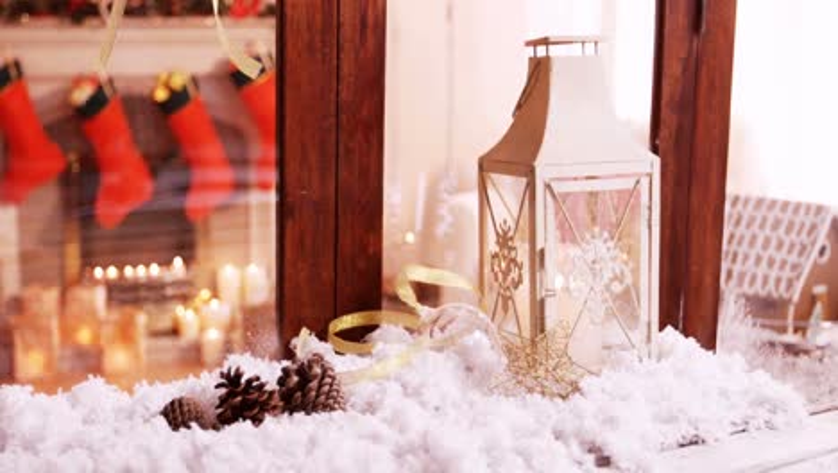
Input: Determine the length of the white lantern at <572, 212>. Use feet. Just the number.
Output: 1.0
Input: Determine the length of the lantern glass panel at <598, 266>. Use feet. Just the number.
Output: 0.6
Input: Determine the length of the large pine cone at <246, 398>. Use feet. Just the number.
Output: 0.2
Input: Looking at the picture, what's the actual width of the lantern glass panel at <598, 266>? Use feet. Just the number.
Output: 0.3
